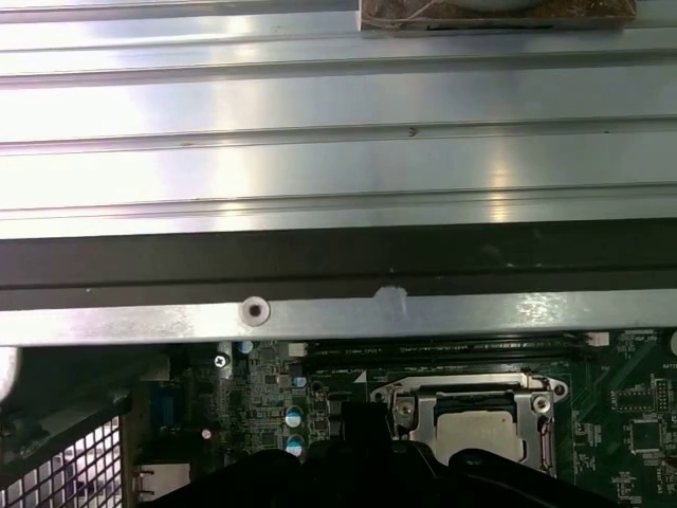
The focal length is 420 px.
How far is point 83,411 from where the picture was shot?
0.131m

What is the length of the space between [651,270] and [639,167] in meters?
0.231

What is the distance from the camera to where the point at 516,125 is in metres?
0.252

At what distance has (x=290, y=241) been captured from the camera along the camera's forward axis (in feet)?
0.230

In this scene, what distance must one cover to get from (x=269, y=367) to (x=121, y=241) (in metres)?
0.159

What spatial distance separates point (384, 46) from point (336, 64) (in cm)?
3.0

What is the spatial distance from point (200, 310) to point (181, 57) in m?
0.227

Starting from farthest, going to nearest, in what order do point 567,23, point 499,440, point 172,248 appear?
point 567,23, point 499,440, point 172,248

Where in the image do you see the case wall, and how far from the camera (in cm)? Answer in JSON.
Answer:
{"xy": [317, 318], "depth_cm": 7.1}

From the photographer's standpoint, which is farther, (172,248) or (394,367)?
(394,367)

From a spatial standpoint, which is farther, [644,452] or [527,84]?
[527,84]

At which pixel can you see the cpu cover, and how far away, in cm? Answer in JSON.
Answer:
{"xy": [414, 407], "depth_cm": 21.3}

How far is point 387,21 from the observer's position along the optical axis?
23.8 cm

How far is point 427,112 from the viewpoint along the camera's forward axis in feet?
0.819

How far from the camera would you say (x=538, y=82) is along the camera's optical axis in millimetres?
249

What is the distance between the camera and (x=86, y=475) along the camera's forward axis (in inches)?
6.14

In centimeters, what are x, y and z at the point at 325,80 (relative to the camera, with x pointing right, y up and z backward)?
(-0.6, 10.5, -24.8)

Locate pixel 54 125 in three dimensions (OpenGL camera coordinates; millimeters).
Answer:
(-167, 79, -247)

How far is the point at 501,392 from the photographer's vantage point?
214 millimetres
